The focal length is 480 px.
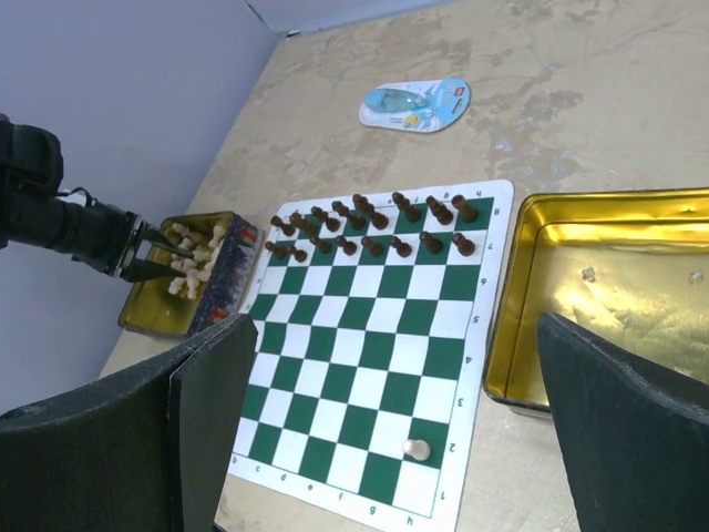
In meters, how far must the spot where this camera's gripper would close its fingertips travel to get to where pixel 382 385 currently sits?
0.32

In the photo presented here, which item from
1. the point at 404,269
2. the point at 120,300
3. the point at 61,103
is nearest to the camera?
the point at 404,269

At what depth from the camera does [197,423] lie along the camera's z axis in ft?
0.36

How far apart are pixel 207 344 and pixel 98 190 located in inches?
29.09

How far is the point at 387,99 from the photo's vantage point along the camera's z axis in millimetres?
620

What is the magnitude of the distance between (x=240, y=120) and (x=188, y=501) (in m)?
0.82

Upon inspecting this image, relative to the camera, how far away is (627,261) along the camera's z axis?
0.36 m

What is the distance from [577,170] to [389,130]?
0.847 feet

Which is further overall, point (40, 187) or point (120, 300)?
point (120, 300)

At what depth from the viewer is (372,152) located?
61.0cm

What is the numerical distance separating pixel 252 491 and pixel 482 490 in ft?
0.81

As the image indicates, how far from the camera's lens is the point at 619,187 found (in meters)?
0.40

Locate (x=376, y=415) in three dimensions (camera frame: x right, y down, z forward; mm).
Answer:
(21, 138, 442)

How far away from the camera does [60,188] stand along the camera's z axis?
723 millimetres

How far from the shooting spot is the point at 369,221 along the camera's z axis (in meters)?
0.56

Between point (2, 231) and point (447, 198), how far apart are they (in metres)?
0.45

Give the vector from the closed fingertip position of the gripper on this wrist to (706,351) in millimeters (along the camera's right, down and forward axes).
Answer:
(229, 41, 157)

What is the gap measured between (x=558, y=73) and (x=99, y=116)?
64.2 cm

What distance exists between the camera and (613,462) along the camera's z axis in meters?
0.09

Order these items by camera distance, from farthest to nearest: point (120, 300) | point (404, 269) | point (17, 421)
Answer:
point (120, 300), point (404, 269), point (17, 421)

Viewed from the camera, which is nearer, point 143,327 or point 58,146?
point 58,146

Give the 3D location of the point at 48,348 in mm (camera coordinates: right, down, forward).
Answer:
(-445, 121, 740)

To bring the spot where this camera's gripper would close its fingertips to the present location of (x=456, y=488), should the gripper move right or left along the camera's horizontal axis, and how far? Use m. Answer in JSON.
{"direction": "right", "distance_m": 0.068}

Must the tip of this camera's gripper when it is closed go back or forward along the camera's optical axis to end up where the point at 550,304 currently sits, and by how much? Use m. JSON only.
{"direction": "forward", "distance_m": 0.235}

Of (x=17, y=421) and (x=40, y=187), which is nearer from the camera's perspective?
(x=17, y=421)

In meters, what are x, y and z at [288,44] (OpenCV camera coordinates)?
(-0.116, -0.395, 0.879)

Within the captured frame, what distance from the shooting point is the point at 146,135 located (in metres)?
0.80
